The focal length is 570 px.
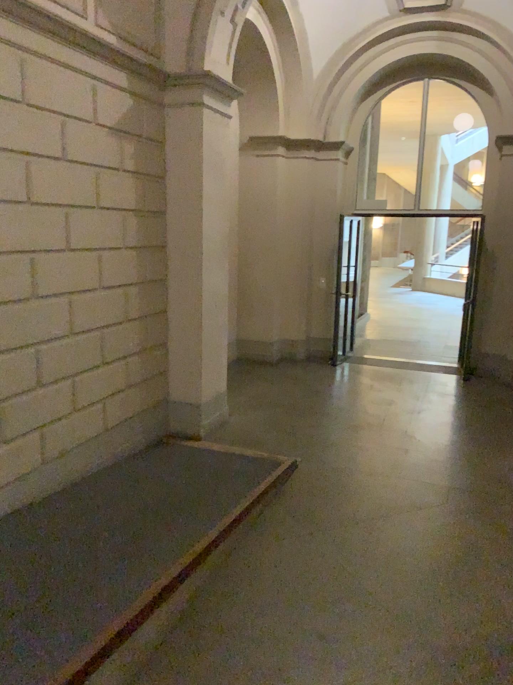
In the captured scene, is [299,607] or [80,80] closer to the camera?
[299,607]

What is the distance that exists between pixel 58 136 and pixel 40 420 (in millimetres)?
1788

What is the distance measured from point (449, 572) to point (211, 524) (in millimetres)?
1398

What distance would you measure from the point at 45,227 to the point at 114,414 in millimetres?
1595

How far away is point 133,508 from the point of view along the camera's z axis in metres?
3.60

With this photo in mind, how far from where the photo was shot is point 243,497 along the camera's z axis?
149 inches

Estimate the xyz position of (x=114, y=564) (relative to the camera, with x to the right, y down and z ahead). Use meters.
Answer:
(-0.73, 1.14, 2.90)

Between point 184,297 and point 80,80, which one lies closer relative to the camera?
point 80,80

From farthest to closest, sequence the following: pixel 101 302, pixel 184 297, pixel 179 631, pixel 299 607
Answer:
1. pixel 184 297
2. pixel 101 302
3. pixel 299 607
4. pixel 179 631

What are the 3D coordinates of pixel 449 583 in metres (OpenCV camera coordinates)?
(1.06, 1.35, 3.16)

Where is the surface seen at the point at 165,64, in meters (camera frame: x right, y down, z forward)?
(-0.73, -2.18, 4.49)

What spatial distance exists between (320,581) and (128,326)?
2418 mm

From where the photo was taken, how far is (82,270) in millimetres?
3887

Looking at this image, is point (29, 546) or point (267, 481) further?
point (267, 481)

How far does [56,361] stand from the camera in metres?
3.72

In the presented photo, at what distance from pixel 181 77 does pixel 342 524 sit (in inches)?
142

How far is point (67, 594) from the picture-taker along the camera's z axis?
8.61ft

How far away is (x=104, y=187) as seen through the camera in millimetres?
4039

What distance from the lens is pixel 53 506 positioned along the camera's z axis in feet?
11.8

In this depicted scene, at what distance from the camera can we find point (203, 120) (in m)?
4.78

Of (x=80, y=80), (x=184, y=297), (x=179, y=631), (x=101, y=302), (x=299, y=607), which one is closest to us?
(x=179, y=631)

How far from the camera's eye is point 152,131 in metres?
4.60

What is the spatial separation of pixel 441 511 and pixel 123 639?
2.47 m
